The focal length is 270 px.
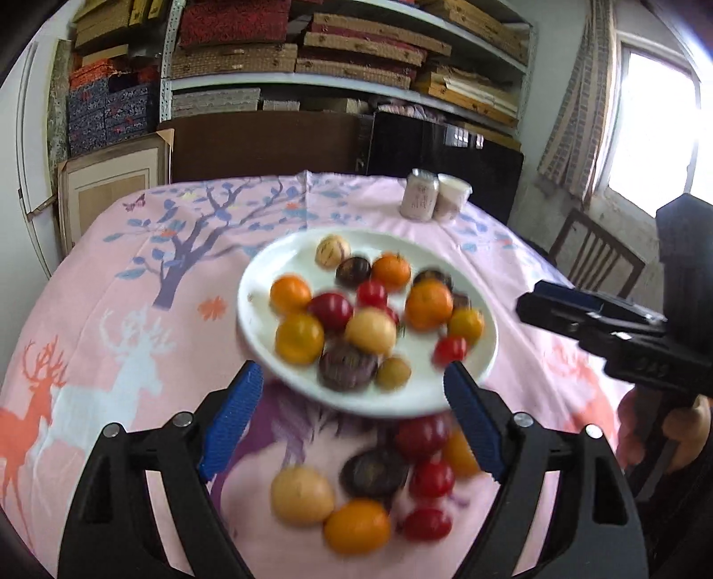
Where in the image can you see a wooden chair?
[597,258]

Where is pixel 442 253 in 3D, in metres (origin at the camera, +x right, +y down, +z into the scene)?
(0.144, -0.064, 0.421)

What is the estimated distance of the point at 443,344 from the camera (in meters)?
0.228

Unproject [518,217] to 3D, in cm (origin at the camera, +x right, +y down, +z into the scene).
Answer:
(106.3, -48.7, 148.0)

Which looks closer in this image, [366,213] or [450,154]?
[366,213]

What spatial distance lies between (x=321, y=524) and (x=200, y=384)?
142mm

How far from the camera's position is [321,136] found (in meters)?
1.049

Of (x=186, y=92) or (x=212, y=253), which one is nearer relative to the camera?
(x=212, y=253)

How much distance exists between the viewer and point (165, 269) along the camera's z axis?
0.287 meters

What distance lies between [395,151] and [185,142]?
0.918 metres

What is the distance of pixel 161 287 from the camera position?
26.2 centimetres

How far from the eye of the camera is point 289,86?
0.975 m

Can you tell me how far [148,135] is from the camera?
2.448 ft

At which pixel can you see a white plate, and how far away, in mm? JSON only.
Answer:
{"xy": [263, 307], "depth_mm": 248}

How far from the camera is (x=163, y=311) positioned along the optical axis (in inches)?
9.30

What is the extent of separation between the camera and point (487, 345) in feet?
0.777

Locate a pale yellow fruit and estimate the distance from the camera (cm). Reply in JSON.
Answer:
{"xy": [369, 332], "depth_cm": 21.4}

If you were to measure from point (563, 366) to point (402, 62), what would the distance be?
1.330 meters

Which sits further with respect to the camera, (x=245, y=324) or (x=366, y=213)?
(x=366, y=213)

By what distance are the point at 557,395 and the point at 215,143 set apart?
1.289 metres
